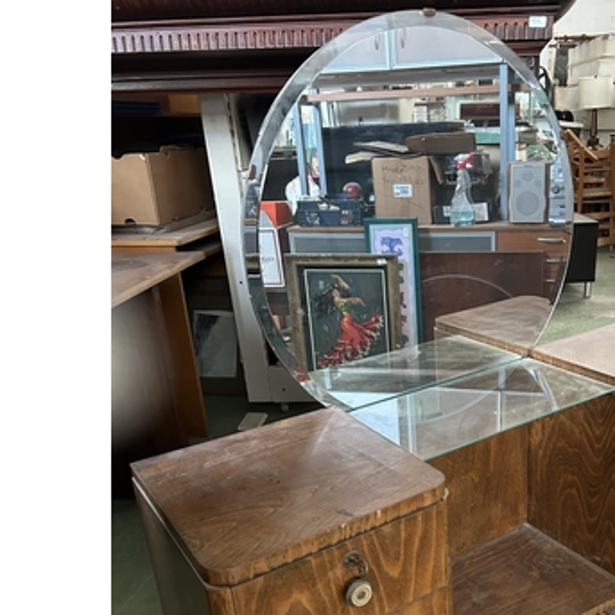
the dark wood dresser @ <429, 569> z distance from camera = 1.67m
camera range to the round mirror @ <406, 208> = 1.92m
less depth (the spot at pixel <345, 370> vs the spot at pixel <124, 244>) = the spot at pixel <345, 370>
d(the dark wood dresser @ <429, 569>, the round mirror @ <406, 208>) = 0.74m
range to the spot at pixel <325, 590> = 1.55m
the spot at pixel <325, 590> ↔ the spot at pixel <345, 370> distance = 0.59m
